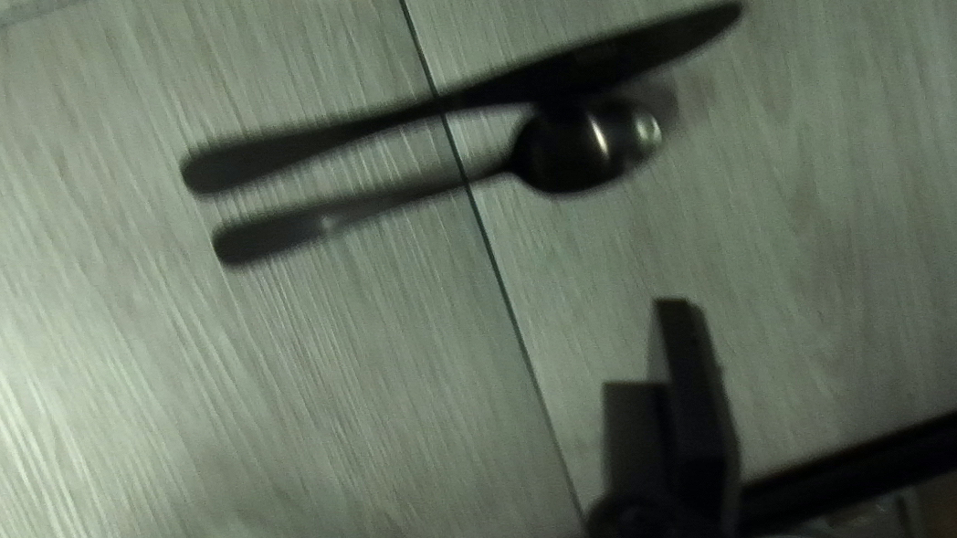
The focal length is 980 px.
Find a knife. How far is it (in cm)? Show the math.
Location: (610, 60)
Edge pixels: (185, 181), (727, 28)
Size in the image = sqrt((727 - 185)^2 + (181 - 28)^2) = 563 px
Physical size ≈ 23.4 cm
Distance = focal length * physical size / size in the image = 980 * 23.4 / 563 = 40.7 cm
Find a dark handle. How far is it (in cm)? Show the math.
Location: (238, 163)
Edge pixels: (182, 177), (437, 113)
Size in the image = sqrt((437 - 182)^2 + (177 - 113)^2) = 263 px
Physical size ≈ 10.8 cm
Distance = focal length * physical size / size in the image = 980 * 10.8 / 263 = 40.2 cm
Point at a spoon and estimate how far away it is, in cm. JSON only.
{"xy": [580, 145], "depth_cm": 40.1}
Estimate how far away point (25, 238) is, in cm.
40.5
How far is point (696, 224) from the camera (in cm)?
43.9
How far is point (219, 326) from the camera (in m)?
0.43
